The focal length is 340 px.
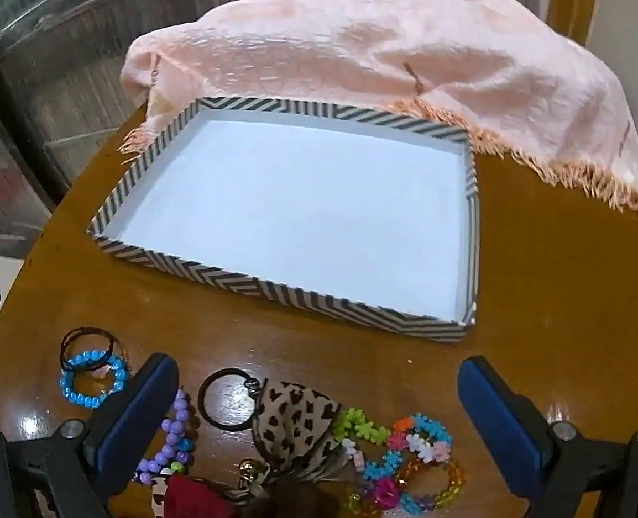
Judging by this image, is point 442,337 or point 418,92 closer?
point 442,337

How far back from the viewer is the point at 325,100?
42.3 centimetres

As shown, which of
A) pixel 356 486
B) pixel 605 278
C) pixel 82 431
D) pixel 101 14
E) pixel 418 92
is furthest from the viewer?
pixel 101 14

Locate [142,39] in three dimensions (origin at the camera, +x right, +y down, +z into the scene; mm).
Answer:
(-263, -330, 378)

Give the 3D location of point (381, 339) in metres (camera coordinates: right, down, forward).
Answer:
(0.045, 0.058, 0.234)

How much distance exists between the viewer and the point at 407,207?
0.992 ft

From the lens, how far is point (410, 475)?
0.176 metres

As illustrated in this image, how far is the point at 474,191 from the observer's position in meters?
0.263

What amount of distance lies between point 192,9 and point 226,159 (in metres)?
0.538

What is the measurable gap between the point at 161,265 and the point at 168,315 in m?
0.042

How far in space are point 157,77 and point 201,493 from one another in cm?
45.5

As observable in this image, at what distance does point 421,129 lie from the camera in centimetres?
33.7

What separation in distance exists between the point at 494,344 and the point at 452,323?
0.059m

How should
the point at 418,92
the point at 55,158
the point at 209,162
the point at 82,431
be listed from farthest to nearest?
the point at 55,158 → the point at 418,92 → the point at 209,162 → the point at 82,431

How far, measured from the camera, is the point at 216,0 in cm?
55.9

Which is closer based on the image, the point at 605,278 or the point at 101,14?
the point at 605,278

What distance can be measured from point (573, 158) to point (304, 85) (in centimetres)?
36.8

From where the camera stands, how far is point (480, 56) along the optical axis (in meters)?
0.313

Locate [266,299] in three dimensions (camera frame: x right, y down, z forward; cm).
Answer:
(-3.9, 3.0, 24.9)

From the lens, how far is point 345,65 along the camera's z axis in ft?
1.234

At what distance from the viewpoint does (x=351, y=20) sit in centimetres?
36.0

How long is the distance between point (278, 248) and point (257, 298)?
0.049 m
